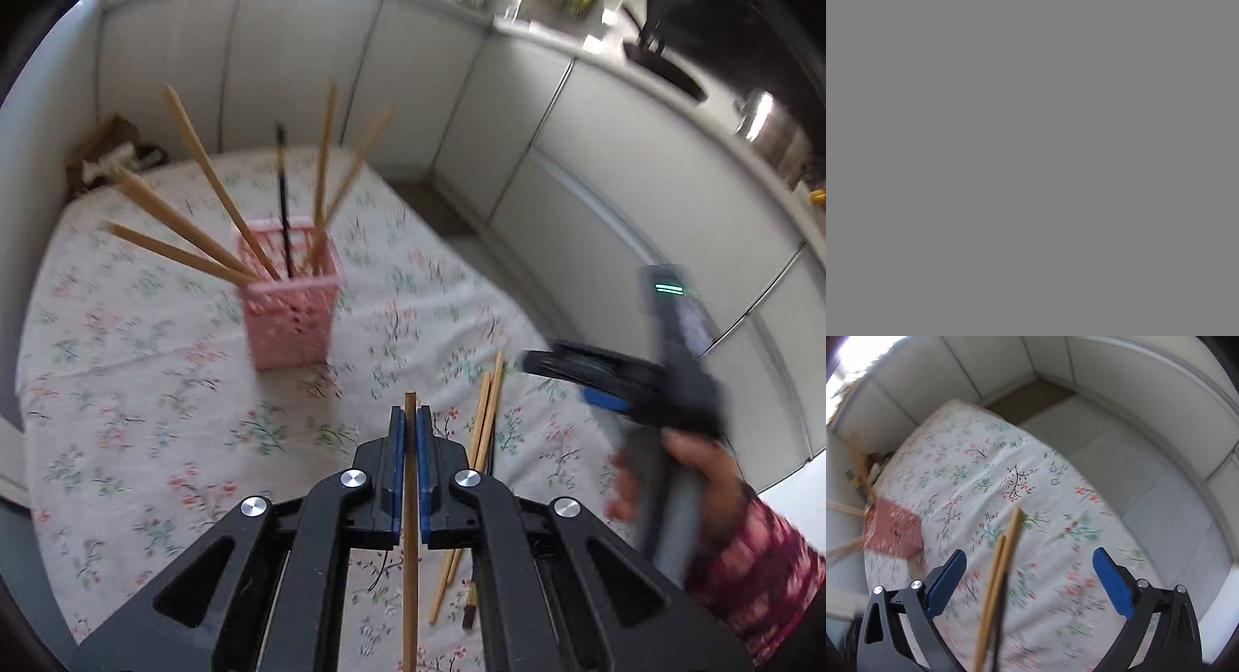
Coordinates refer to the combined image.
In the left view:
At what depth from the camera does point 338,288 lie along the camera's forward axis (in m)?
0.21

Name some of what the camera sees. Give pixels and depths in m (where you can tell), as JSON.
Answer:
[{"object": "patterned sleeve", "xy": [768, 567]}, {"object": "pink basket", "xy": [290, 310], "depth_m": 0.207}, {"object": "wooden chopstick", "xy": [409, 543]}, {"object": "floral cloth", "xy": [156, 414], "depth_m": 0.195}]

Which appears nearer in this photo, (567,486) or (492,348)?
(567,486)

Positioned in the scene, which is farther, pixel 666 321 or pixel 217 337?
pixel 217 337

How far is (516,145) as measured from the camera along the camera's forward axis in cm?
80.2

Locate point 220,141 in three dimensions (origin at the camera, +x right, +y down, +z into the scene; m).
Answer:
(-0.562, -0.573, 0.666)

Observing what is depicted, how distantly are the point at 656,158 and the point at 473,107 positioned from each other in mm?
665

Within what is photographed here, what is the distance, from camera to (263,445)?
21.8 centimetres

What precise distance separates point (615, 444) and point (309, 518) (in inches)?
14.91

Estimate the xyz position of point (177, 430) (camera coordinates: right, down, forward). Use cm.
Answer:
(-18.8, 7.4, 19.7)

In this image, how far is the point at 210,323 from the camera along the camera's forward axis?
0.855 feet

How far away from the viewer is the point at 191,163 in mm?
388

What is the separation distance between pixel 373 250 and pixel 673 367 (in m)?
0.35

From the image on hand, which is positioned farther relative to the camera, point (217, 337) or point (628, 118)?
point (628, 118)

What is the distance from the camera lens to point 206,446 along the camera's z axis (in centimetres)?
19.9

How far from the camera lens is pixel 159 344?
229 mm

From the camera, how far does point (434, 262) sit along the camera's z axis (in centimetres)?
41.4

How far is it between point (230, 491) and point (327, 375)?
131 millimetres
